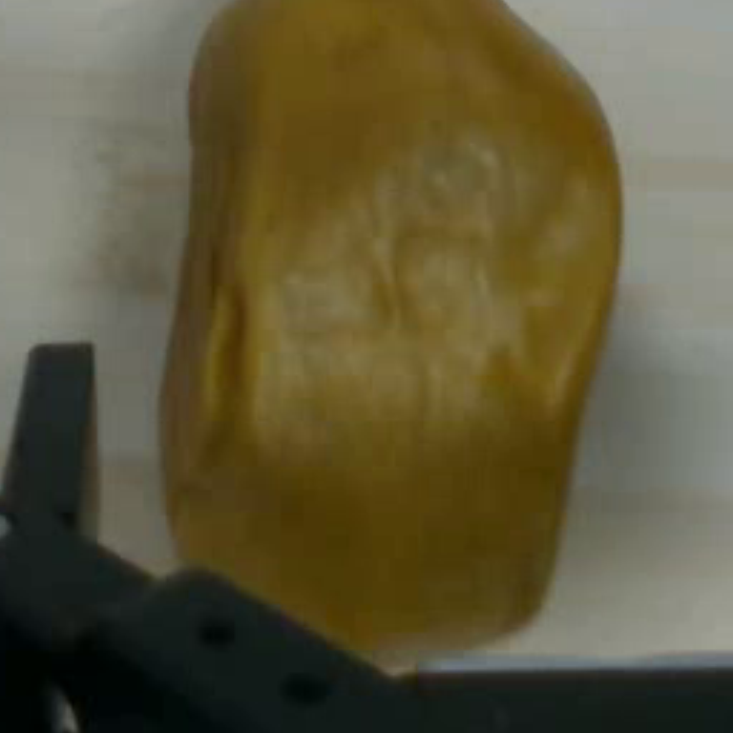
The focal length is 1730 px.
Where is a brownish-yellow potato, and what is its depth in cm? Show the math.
Location: (402, 247)
Edges: (182, 282), (604, 320)
Size in pixels = sqrt((604 - 182)^2 + (320 - 282)^2) = 424 px
Physical size: about 5.3 cm
Distance from the camera = focal length * physical size / size in pixels = 1730 * 5.3 / 424 = 21.6 cm
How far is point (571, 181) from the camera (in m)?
0.211
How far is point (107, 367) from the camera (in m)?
0.251
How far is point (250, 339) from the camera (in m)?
0.206
